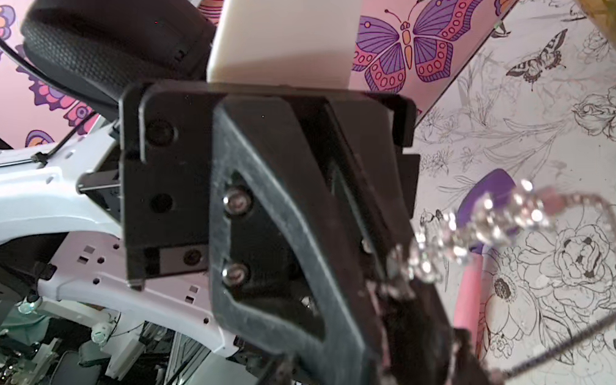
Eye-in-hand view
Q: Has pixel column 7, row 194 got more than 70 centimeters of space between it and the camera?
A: no
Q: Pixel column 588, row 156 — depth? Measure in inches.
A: approximately 14.7 inches
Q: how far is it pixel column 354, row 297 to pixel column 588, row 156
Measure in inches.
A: approximately 15.9 inches
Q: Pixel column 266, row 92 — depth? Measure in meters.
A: approximately 0.128 meters
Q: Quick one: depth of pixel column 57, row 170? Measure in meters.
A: approximately 0.291 meters
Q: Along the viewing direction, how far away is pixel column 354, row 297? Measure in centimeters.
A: approximately 7.9 centimeters
